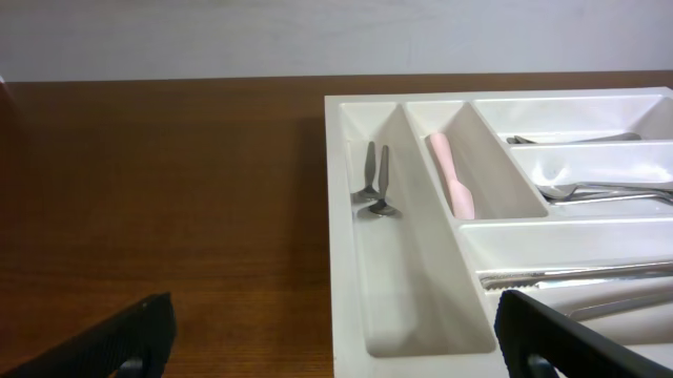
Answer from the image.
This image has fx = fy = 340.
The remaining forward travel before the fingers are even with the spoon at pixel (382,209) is 21.9cm.
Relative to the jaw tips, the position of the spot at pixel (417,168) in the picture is higher.
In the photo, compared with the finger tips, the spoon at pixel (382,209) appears higher.
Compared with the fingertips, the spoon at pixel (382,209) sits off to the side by 4.3cm right.
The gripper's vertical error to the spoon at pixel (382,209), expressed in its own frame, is 9.1cm down.
